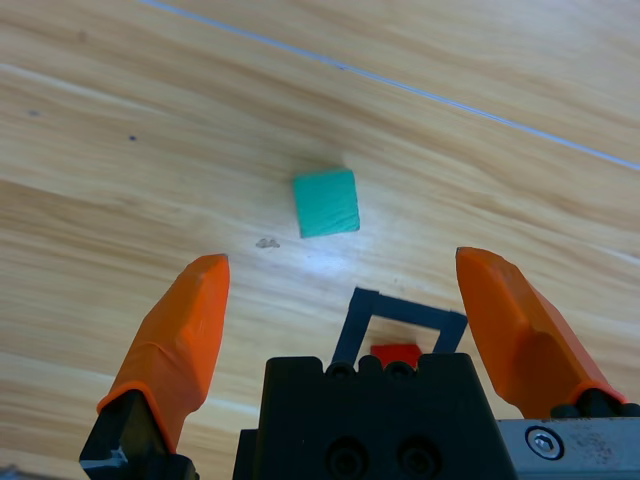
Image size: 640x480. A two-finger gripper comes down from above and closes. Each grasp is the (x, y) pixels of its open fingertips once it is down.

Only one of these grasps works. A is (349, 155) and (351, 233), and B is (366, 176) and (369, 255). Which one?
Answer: A

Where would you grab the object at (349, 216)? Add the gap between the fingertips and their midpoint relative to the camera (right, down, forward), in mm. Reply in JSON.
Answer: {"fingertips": [[280, 205], [366, 191]], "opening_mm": 63, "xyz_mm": [3, -32, 285]}

